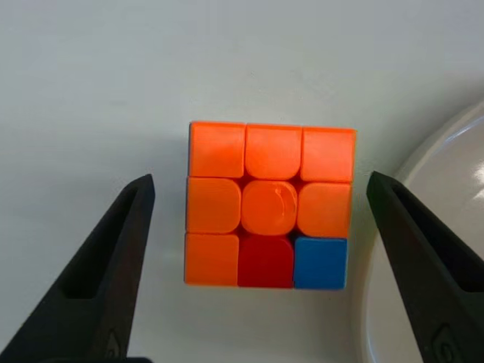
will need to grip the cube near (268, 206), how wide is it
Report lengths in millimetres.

Approximately 57 millimetres

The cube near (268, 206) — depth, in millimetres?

Approximately 121 millimetres

